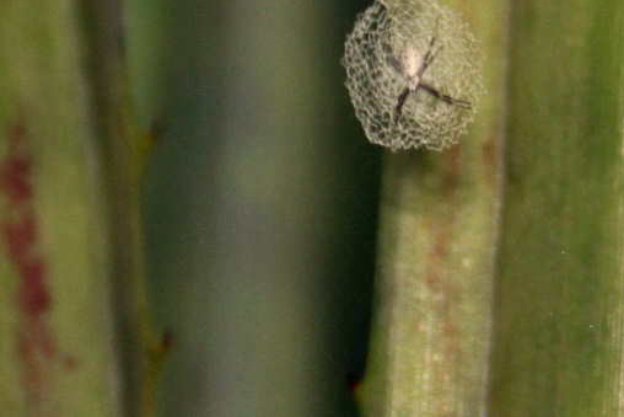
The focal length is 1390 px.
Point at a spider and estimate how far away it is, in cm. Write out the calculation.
Position in the image: (415, 78)
Opposite edges: (403, 51), (463, 108)
Span in pixels = √((463 − 403)² + (108 − 51)²) = 83 px
True span ≈ 1.1 cm
Distance = focal length × true span / span in pixels = 1390 × 1.1 / 83 = 18.4 cm
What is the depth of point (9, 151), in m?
0.15
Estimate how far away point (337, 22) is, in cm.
17.1
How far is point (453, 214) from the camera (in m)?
0.16
